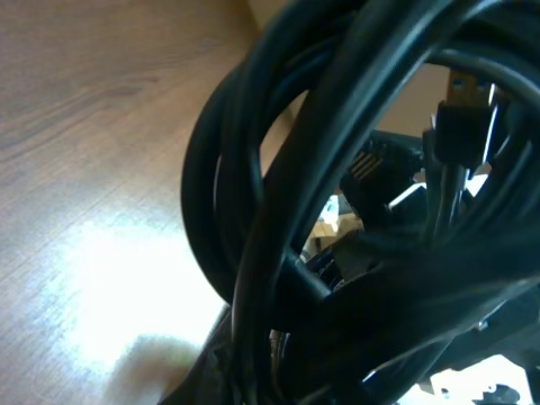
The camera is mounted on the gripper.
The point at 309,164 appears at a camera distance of 7 centimetres.
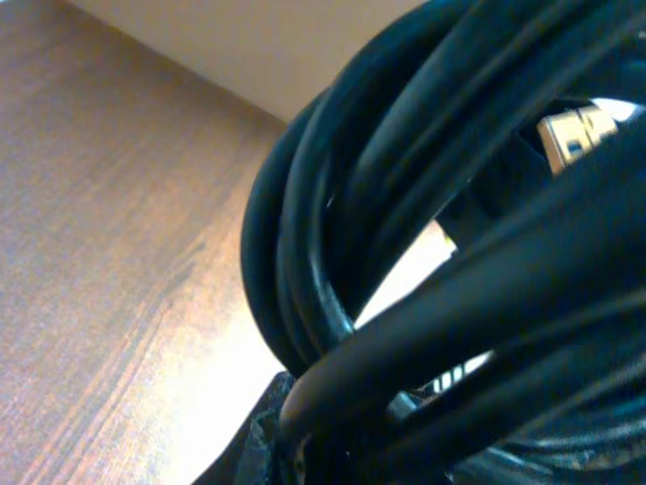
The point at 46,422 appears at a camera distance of 34 centimetres.
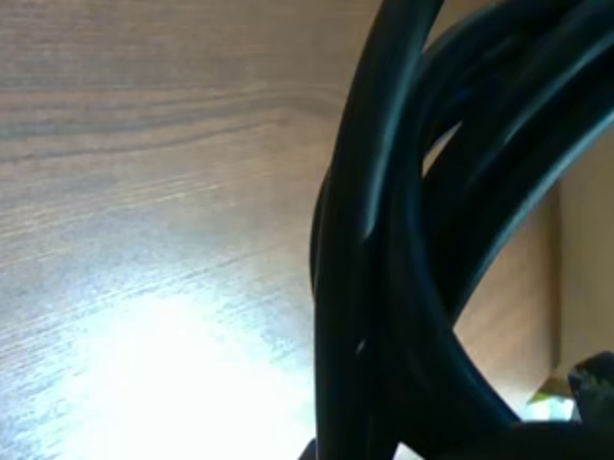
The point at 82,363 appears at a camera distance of 32 centimetres.
